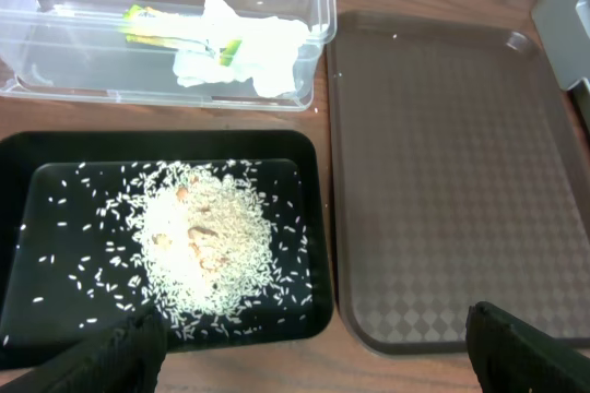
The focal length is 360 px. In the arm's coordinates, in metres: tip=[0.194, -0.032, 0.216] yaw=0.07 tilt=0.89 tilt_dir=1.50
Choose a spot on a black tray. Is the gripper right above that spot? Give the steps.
Black tray: pixel (37, 157)
Where the gripper would land: (267, 344)
Gap right in the picture ≈ -0.217 m
Gap up in the picture ≈ 0.154 m
Picture right, in the arm's axes = (cos(yaw), sin(yaw)) = (cos(0.07), sin(0.07)) = (0.998, 0.070)
Picture up, in the arm's axes = (-sin(yaw), cos(yaw)) = (-0.070, 0.998)
Move = gap right * picture right + gap up * picture up = -0.217 * (0.998, 0.070) + 0.154 * (-0.070, 0.998) = (-0.227, 0.139) m
Goal = tip + move = (0.194, -0.032) + (-0.227, 0.139) = (-0.033, 0.107) m
Distance to move = sqrt((-0.227)^2 + 0.139^2) = 0.266 m
Lined up (within 0.02 m)? 0.266 >= 0.02, so no
